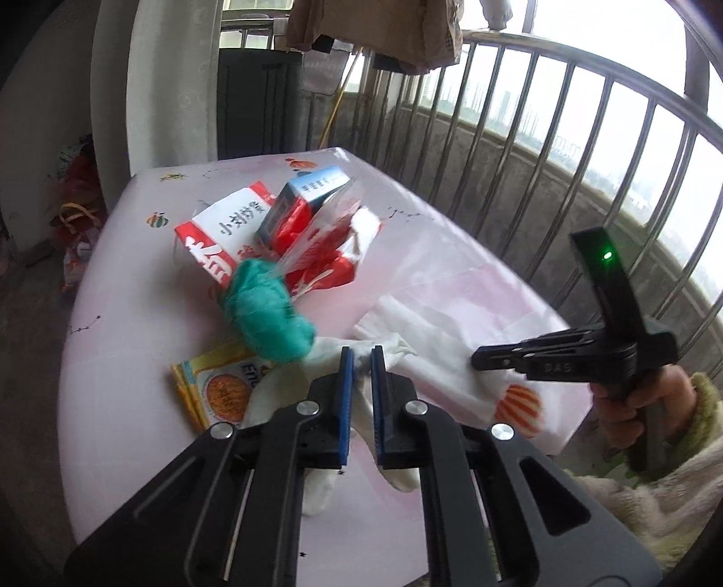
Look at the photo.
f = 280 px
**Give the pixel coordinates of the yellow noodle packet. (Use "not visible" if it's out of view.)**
column 217, row 388

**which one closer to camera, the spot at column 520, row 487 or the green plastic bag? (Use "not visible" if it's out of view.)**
spot at column 520, row 487

